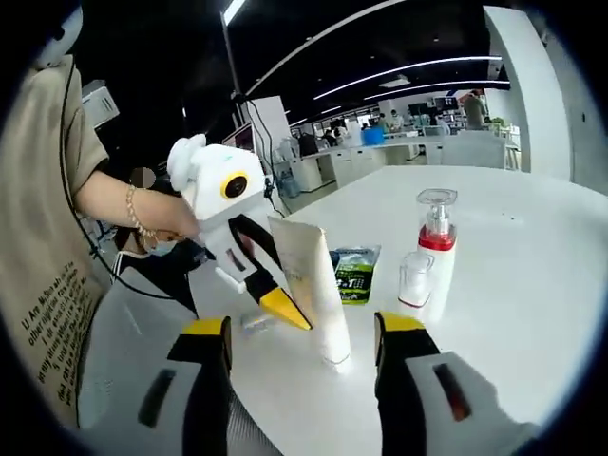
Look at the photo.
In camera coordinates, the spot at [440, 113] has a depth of ten feet.
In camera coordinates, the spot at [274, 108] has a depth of thirteen feet.
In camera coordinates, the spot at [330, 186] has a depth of twelve feet.
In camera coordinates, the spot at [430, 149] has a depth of six feet.
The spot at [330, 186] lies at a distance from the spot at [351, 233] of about eleven feet.
